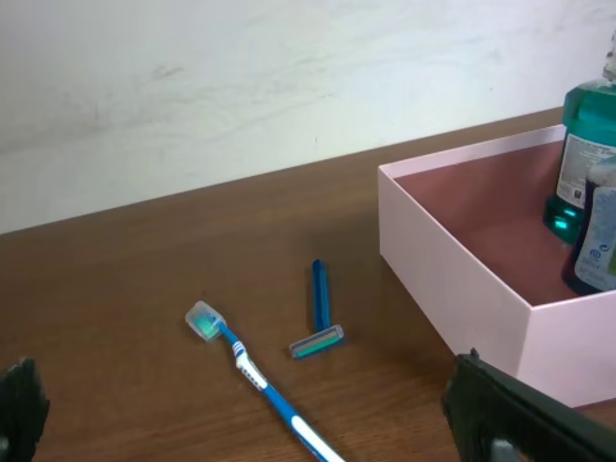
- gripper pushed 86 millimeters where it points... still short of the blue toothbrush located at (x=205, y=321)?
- Yes
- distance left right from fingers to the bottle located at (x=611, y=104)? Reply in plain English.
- Roughly 257 millimeters to the right for the bottle located at (x=611, y=104).
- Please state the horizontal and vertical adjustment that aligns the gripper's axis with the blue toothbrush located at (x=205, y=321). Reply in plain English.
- To center the blue toothbrush located at (x=205, y=321) on the tool axis, the gripper moves 36 millimeters to the left and 152 millimeters down.
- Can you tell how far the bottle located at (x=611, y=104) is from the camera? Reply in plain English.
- Looks like 292 millimeters.
